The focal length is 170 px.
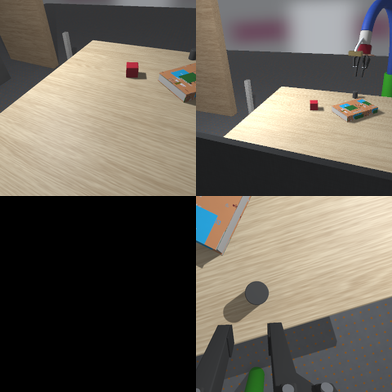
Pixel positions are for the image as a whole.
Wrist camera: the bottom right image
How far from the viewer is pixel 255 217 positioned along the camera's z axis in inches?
8.95

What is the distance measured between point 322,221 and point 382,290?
0.398ft

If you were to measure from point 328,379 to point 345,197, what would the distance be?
1007 mm

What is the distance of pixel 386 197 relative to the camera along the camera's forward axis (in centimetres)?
25.2

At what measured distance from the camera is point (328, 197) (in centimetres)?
24.1

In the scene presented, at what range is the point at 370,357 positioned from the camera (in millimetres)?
1064

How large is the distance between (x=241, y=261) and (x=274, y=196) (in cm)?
9.8

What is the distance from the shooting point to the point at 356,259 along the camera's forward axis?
0.811 ft

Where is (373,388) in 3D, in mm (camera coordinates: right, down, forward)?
(437, 538, 1069)

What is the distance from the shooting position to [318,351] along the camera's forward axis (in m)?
1.022

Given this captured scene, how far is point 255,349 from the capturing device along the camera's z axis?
0.970m

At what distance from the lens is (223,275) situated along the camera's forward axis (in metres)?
0.222

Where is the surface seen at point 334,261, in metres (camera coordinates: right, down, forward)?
(0.052, -0.044, 0.243)

